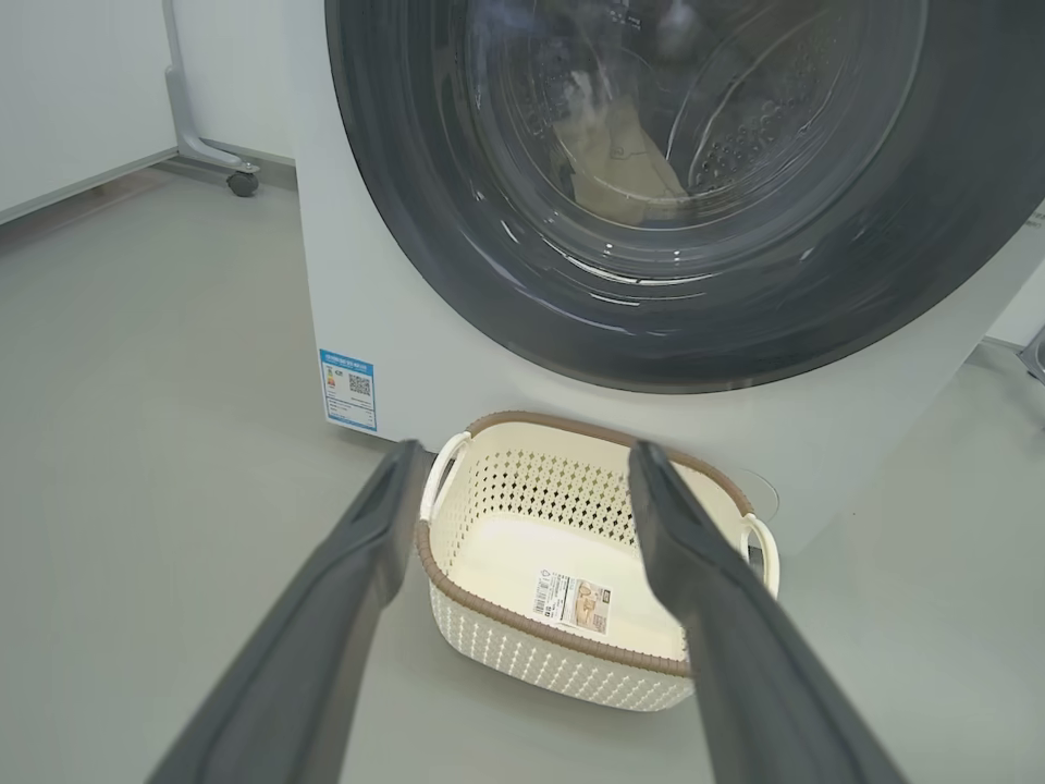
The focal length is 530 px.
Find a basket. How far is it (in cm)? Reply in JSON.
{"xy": [553, 537], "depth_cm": 60.0}
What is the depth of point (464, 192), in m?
0.421
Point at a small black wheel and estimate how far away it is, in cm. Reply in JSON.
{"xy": [244, 183], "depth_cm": 116.2}
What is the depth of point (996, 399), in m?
1.007
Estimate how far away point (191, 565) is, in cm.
51.9
